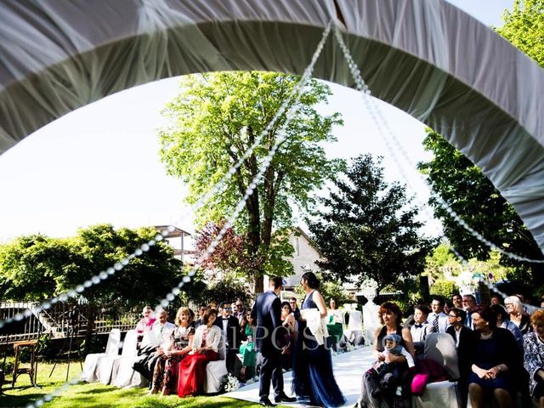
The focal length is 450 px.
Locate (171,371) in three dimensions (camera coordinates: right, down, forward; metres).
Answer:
(-1.79, 2.98, 8.05)

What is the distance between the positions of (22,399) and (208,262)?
1424 cm

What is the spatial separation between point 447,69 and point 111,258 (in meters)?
13.3

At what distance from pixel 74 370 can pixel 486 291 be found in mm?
19253

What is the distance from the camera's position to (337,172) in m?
23.2

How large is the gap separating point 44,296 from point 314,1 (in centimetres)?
1371

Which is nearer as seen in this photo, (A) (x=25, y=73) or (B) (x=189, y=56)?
(A) (x=25, y=73)

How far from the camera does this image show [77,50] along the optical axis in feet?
9.57

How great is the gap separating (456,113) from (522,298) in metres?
4.78

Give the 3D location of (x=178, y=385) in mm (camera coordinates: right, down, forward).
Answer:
(-1617, 3153, 7883)

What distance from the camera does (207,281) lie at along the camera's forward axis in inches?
871

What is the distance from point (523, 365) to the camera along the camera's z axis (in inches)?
196

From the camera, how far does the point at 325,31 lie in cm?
362

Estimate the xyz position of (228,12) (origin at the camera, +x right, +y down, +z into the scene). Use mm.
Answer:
(-324, -1417, 3354)

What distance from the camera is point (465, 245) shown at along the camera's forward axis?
59.5 feet

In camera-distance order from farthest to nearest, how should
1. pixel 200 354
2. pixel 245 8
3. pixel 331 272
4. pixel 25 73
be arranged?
pixel 331 272, pixel 200 354, pixel 245 8, pixel 25 73

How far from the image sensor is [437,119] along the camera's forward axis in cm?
451

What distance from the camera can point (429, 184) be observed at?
63.2 feet

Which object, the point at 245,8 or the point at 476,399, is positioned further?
the point at 476,399

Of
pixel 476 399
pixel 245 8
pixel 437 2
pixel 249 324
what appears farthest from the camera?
pixel 249 324

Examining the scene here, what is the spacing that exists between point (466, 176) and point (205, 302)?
12376 millimetres

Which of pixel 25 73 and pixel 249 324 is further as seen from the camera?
pixel 249 324

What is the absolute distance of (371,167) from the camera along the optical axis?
27000mm
